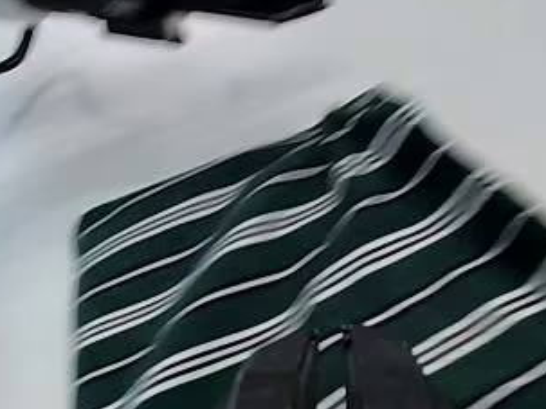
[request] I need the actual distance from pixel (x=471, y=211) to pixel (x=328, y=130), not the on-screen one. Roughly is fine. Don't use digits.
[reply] four inches
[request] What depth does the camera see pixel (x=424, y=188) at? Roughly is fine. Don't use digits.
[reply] nine inches
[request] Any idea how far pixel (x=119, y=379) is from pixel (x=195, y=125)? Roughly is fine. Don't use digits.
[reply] seven inches
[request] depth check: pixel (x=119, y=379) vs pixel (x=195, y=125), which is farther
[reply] pixel (x=195, y=125)
